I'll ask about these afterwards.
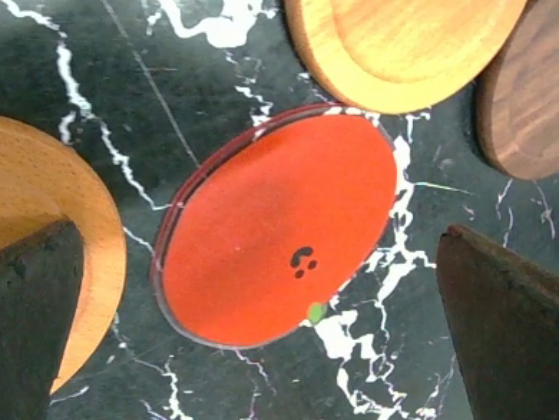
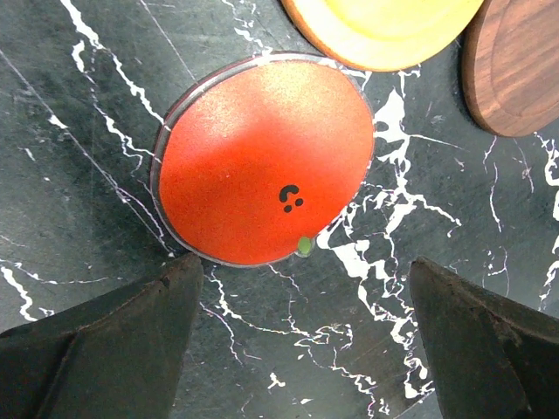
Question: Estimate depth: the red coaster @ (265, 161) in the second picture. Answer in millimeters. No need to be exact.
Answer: about 134 millimetres

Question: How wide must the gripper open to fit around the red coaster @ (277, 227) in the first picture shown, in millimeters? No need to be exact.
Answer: about 87 millimetres

